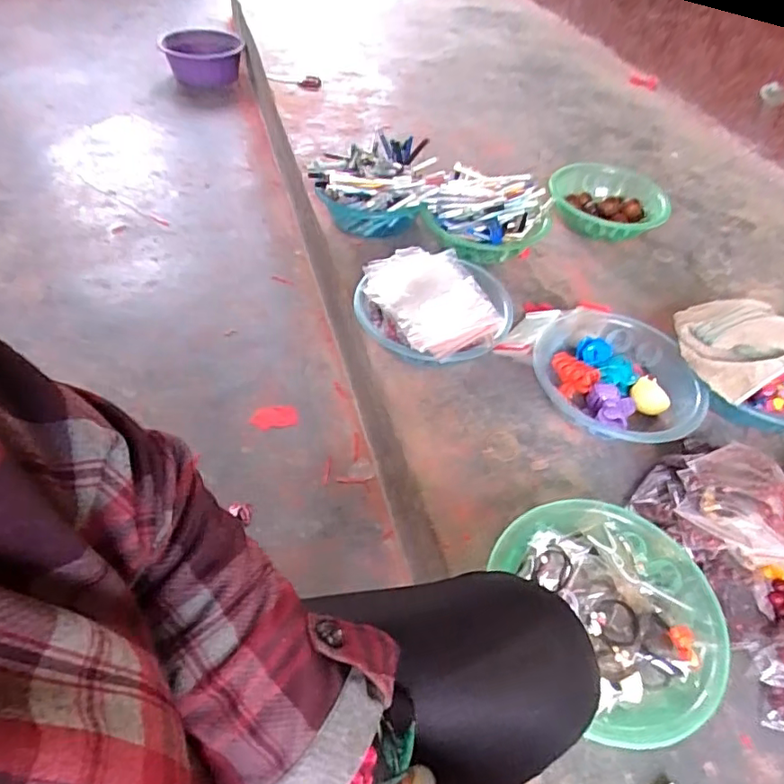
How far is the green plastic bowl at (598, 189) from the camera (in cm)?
112.0
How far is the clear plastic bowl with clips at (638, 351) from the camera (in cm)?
81.2
